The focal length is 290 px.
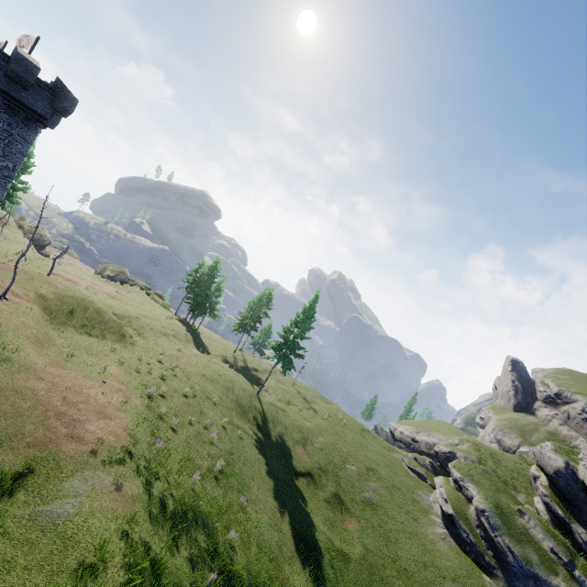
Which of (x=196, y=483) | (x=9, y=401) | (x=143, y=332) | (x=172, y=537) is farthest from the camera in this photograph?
(x=143, y=332)

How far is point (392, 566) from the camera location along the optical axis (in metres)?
24.2

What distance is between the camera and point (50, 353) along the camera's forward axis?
64.6 ft

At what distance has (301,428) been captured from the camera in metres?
36.2

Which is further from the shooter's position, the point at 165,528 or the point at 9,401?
the point at 9,401

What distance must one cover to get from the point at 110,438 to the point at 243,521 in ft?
32.8

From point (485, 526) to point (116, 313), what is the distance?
4498 cm

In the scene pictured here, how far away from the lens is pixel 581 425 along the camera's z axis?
49938 millimetres

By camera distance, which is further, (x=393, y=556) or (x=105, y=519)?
(x=393, y=556)

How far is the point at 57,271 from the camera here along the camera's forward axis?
147 ft

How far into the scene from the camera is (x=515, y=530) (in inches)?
1092

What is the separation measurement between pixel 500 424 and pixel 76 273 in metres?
84.3

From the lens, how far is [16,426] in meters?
12.8

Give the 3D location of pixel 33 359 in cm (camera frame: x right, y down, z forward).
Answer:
(-1503, 384, 1697)

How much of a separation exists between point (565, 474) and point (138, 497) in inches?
1544

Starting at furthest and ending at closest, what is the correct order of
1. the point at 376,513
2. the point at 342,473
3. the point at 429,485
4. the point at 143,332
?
the point at 429,485 → the point at 143,332 → the point at 342,473 → the point at 376,513

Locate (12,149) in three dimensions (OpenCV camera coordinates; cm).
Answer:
(-2110, -1084, 2203)

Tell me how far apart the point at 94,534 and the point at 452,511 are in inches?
1323

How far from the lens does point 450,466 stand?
35.1 m

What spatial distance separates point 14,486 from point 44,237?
72.8 meters

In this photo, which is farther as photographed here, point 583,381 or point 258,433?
point 583,381

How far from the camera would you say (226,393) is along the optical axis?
32.2 metres

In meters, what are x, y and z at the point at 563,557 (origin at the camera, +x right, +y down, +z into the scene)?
(23.83, 23.26, 25.89)
